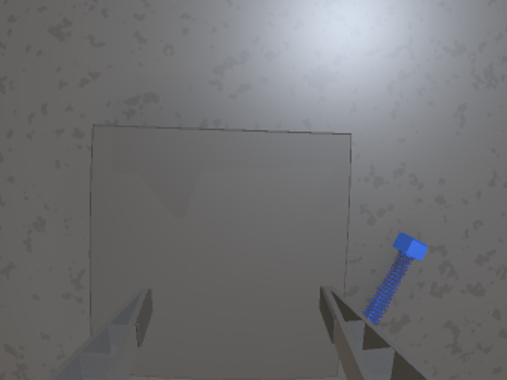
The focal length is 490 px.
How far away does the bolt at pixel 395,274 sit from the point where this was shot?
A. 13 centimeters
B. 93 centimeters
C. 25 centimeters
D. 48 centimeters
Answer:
C
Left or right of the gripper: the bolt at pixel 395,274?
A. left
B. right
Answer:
B
